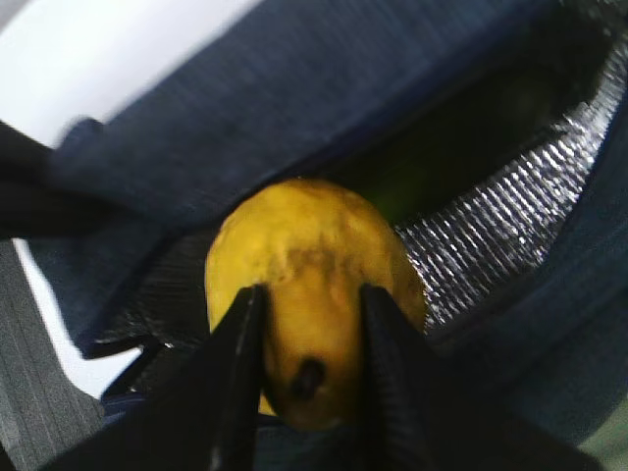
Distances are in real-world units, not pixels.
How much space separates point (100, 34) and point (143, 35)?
0.058 meters

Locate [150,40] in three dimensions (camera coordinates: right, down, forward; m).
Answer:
(-0.155, -0.166, 0.454)

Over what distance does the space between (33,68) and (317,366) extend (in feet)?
1.785

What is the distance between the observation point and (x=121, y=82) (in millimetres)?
455

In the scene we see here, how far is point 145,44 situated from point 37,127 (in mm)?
143

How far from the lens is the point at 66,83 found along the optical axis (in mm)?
485

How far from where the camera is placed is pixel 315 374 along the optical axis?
0.326ft

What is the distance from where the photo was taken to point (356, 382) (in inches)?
4.07

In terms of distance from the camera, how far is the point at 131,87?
447mm

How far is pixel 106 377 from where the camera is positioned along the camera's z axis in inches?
14.58

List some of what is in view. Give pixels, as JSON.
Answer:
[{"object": "pear", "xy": [309, 246]}]

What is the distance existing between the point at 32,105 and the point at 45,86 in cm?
2.3

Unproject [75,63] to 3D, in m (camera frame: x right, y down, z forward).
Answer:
(-0.242, -0.155, 0.487)

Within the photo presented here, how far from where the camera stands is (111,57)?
0.468 meters

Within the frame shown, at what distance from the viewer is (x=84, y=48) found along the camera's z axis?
487 millimetres
